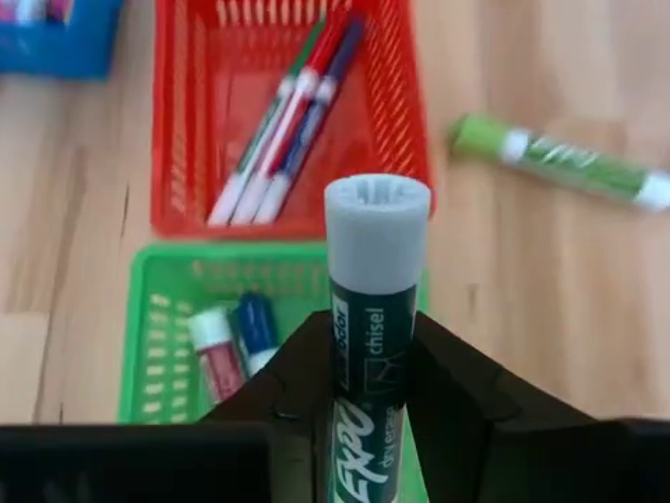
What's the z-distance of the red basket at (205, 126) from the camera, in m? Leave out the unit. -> 0.245
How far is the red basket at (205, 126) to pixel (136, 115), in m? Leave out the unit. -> 0.042
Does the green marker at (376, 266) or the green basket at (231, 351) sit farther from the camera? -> green basket
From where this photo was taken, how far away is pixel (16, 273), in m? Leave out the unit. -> 0.227
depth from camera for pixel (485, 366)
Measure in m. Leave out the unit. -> 0.075
